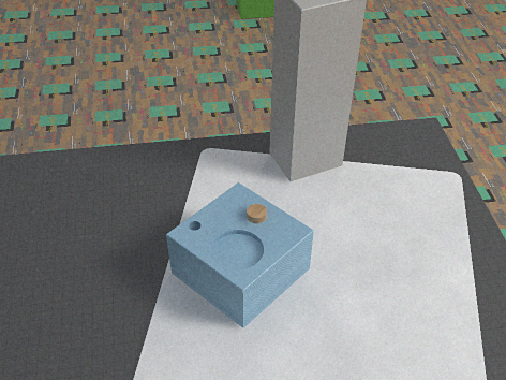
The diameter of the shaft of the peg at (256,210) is 0.017 m.
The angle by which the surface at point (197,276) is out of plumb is 0°.
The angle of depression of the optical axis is 43°.
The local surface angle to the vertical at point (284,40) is 0°.
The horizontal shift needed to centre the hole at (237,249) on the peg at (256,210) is 0.042 m.
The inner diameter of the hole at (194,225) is 0.011 m.
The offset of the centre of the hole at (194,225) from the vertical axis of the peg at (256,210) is 0.054 m.
